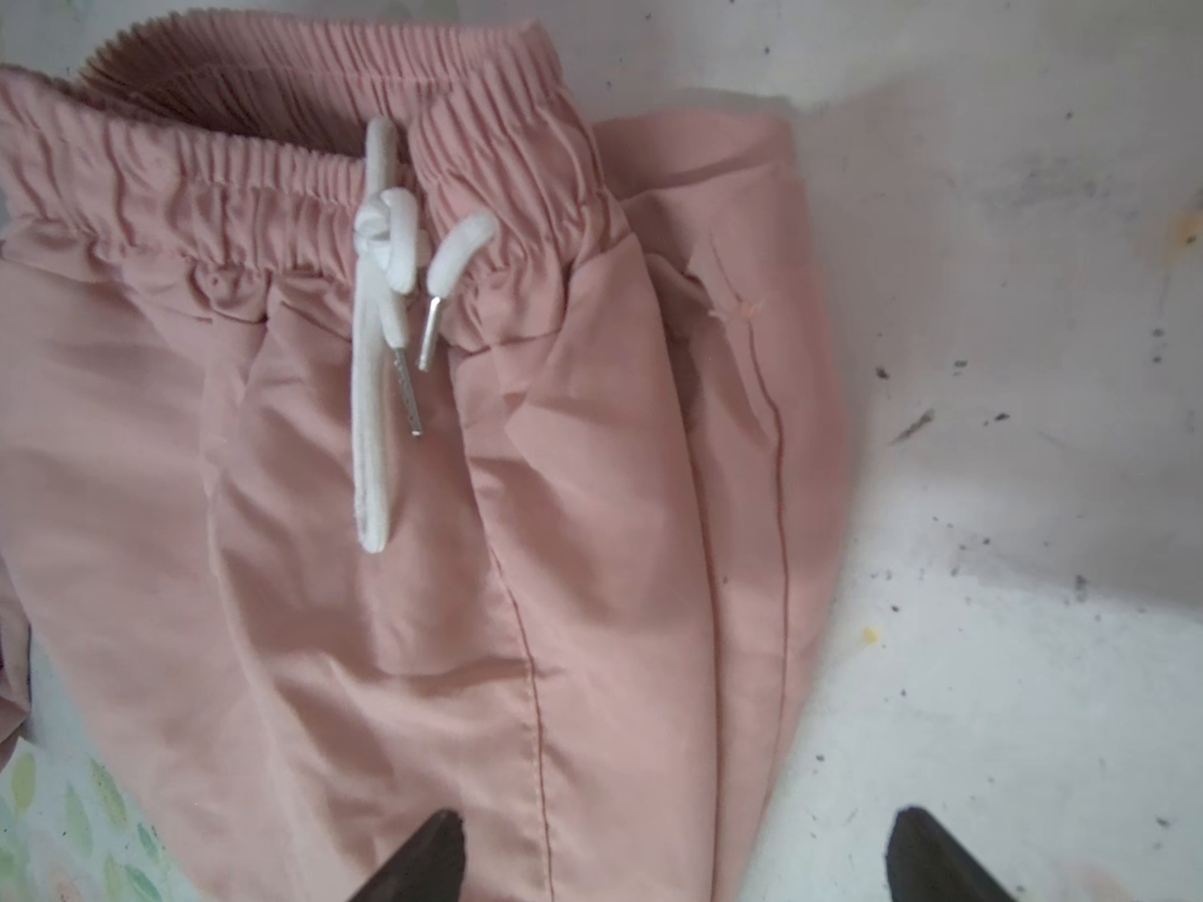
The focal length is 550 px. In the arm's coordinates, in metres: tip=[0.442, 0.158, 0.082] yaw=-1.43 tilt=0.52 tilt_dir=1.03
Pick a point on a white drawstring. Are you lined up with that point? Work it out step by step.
White drawstring: at (388, 238)
Where the gripper would land: (747, 718)
Error right in the picture ≈ -0.071 m
Error up in the picture ≈ 0.103 m
Picture right, in the arm's axes = (cos(yaw), sin(yaw)) = (cos(-1.43), sin(-1.43)) = (0.140, -0.990)
Picture up, in the arm's axes = (-sin(yaw), cos(yaw)) = (0.990, 0.140)
Move = error right × picture right + error up × picture up = -0.071 × (0.140, -0.990) + 0.103 × (0.990, 0.140) = (0.092, 0.085) m
Goal = tip + move = (0.442, 0.158) + (0.092, 0.085) = (0.534, 0.243) m
Distance to move = √(0.092² + 0.085²) = 0.125 m
Lined up (within 0.02 m)? 0.125 ≥ 0.02, so no
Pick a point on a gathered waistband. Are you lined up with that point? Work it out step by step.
Gathered waistband: at (195, 153)
Where the gripper would land: (747, 718)
Error right in the picture ≈ -0.126 m
Error up in the picture ≈ 0.126 m
Picture right, in the arm's axes = (cos(yaw), sin(yaw)) = (cos(-1.43), sin(-1.43)) = (0.140, -0.990)
Picture up, in the arm's axes = (-sin(yaw), cos(yaw)) = (0.990, 0.140)
Move = error right × picture right + error up × picture up = -0.126 × (0.140, -0.990) + 0.126 × (0.990, 0.140) = (0.107, 0.142) m
Goal = tip + move = (0.442, 0.158) + (0.107, 0.142) = (0.549, 0.300) m
Distance to move = √(0.107² + 0.142²) = 0.178 m
Lined up (within 0.02 m)? 0.178 ≥ 0.02, so no
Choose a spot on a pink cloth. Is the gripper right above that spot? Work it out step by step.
Pink cloth: at (553, 668)
Where the gripper would land: (747, 718)
Error right in the picture ≈ -0.044 m
Error up in the picture ≈ 0.011 m
Picture right, in the arm's axes = (cos(yaw), sin(yaw)) = (cos(-1.43), sin(-1.43)) = (0.140, -0.990)
Picture up, in the arm's axes = (-sin(yaw), cos(yaw)) = (0.990, 0.140)
Move = error right × picture right + error up × picture up = -0.044 × (0.140, -0.990) + 0.011 × (0.990, 0.140) = (0.005, 0.045) m
Goal = tip + move = (0.442, 0.158) + (0.005, 0.045) = (0.447, 0.203) m
Distance to move = √(0.005² + 0.045²) = 0.045 m
Lined up (within 0.02 m)? 0.045 ≥ 0.02, so no
